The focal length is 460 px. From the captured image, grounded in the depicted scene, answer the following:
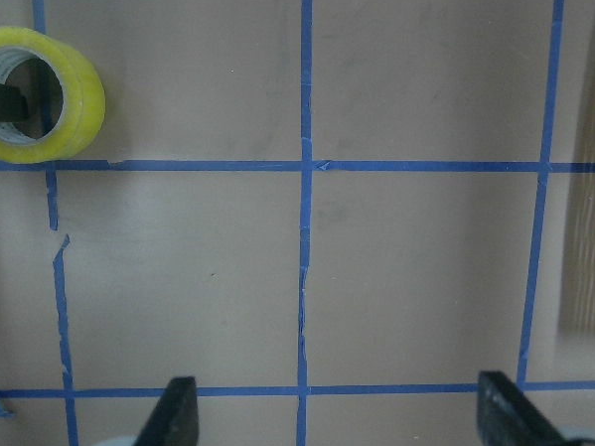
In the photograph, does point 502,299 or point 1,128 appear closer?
point 1,128

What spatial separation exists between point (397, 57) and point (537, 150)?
0.17 meters

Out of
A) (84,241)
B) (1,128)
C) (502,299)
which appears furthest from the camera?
(502,299)

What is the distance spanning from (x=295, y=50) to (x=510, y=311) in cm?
35.0

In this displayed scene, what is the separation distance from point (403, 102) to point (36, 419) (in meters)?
0.51

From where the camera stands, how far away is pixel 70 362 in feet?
1.59

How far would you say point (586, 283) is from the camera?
0.49m

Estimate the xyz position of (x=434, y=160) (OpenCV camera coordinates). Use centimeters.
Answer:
(13.6, -6.2, 45.9)

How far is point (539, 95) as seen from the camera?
45.0 cm

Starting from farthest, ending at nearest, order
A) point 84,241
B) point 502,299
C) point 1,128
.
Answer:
point 502,299, point 84,241, point 1,128

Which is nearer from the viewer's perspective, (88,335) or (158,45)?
(158,45)

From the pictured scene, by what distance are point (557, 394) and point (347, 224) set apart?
312 millimetres

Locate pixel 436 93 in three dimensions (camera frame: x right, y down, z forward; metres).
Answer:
(0.135, -0.125, 0.446)

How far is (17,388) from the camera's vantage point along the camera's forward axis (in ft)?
1.60

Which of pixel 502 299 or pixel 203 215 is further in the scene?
pixel 502 299

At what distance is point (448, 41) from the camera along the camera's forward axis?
436 mm

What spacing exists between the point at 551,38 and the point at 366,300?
315 millimetres

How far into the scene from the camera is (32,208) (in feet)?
1.48

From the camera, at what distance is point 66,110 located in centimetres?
38.8

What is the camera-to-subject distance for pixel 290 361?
495 mm

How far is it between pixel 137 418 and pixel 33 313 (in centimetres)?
15.6

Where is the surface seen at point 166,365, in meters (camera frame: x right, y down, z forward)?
(-0.138, 0.150, 0.490)

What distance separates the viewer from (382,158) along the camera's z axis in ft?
1.50
